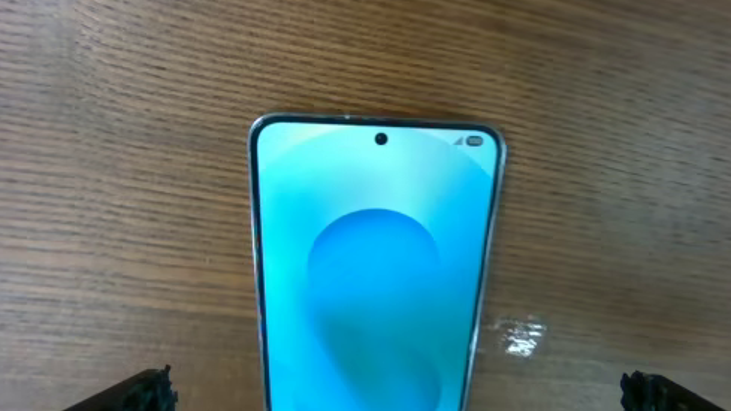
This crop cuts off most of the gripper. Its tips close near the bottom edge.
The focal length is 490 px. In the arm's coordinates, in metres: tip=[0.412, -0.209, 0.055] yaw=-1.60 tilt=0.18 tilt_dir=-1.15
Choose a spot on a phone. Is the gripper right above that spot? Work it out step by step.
Phone: at (374, 187)
Spot straight below the gripper: (377, 266)
Offset right in the image ≈ -0.001 m
Offset up in the image ≈ 0.025 m
Image right, in the arm's axes = (cos(yaw), sin(yaw)) = (cos(-1.60), sin(-1.60)) = (-0.029, -1.000)
Image up, in the arm's axes = (-sin(yaw), cos(yaw)) = (1.000, -0.029)
Move = offset right * image right + offset up * image up = -0.001 * (-0.029, -1.000) + 0.025 * (1.000, -0.029) = (0.025, 0.000) m
Goal = tip + move = (0.412, -0.209) + (0.025, 0.000) = (0.437, -0.209) m
Length of the move = sqrt(0.025^2 + 0.000^2) = 0.025 m
Lined up (within 0.02 m)? 0.025 >= 0.02, so no
